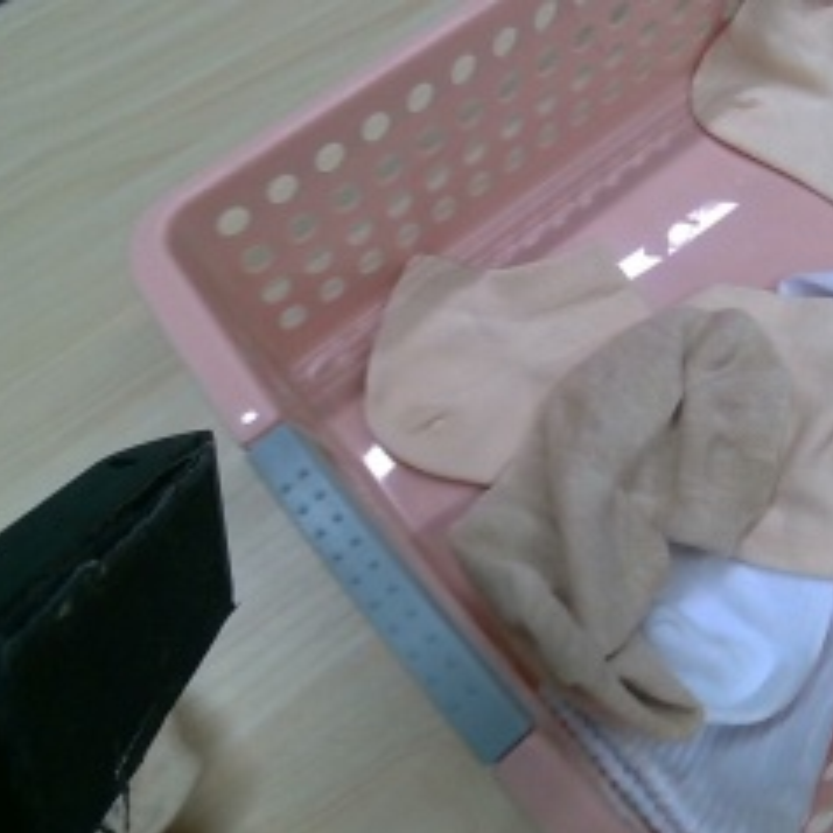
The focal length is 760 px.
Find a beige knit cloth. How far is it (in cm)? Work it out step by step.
Pixel: (645, 463)
Edges: (512, 464), (738, 536)
Apparent size = sqrt((738 - 512)**2 + (536 - 464)**2) = 237 px
Physical size ~ 6.8 cm
Distance from the camera = focal length * physical size / apparent size = 760 * 6.8 / 237 = 21.8 cm
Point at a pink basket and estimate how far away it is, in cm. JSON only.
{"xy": [512, 148], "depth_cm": 24.8}
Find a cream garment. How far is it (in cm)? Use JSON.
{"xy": [827, 92], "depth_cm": 28.0}
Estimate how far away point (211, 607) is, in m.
0.09
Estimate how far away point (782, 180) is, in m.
0.27
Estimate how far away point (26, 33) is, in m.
0.31
